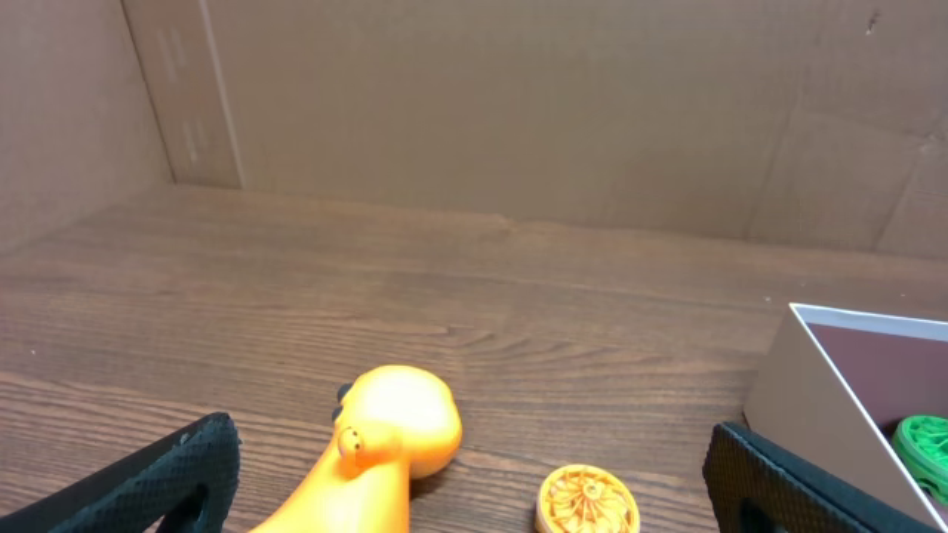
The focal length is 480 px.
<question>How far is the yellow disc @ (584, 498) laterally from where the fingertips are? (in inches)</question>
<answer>2.3 right</answer>
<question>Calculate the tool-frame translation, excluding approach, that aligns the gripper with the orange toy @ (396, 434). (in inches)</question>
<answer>1.5 left, 4.0 down</answer>
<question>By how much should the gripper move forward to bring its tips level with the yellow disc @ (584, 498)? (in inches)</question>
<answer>4.0</answer>
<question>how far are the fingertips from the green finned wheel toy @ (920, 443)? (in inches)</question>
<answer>13.4</answer>
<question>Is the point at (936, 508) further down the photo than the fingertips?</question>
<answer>yes</answer>
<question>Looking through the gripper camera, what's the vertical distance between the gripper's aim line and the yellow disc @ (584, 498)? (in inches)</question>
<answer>5.7 down</answer>
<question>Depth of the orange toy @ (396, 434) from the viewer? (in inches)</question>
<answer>9.2</answer>
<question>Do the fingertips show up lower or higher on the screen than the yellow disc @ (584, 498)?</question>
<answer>higher</answer>
